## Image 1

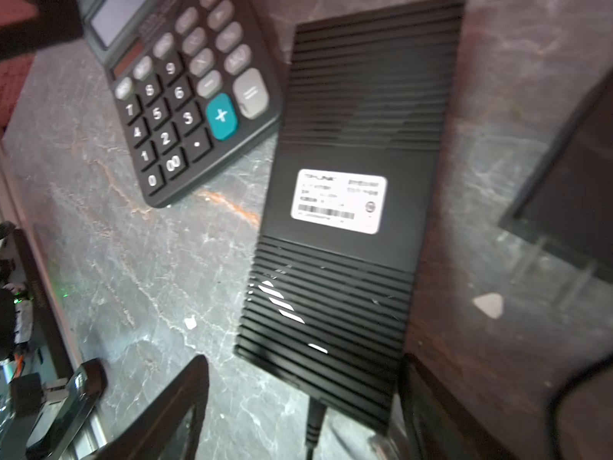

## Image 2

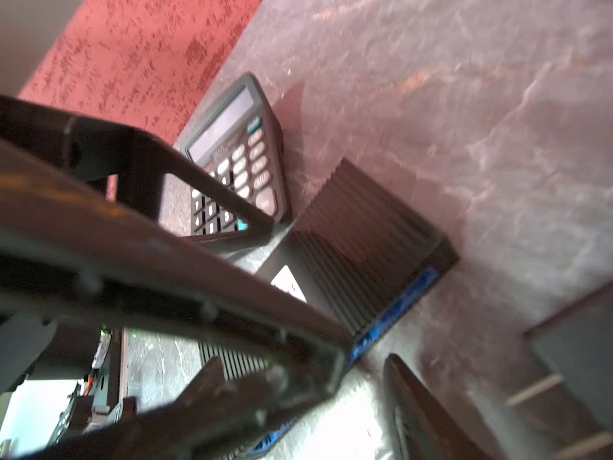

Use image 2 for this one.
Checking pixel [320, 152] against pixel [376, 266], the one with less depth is pixel [376, 266].
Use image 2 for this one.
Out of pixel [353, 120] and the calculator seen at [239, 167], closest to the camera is pixel [353, 120].
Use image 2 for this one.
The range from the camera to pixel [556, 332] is 6.9 cm.
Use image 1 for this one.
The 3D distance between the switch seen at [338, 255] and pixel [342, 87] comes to 6.4 cm.
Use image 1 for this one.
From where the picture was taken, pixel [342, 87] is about 10.5 cm away.
